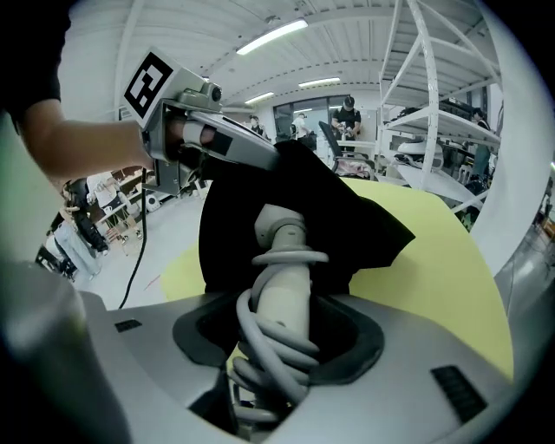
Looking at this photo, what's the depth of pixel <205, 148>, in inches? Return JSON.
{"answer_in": 4.2}
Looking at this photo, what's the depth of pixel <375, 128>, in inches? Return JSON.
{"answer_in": 134.8}
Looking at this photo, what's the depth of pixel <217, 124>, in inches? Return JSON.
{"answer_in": 3.7}
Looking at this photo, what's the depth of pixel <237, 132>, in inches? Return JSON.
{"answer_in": 4.0}
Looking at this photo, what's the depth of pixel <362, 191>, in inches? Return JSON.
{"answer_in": 15.3}
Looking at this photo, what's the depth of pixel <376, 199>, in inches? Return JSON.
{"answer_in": 13.3}
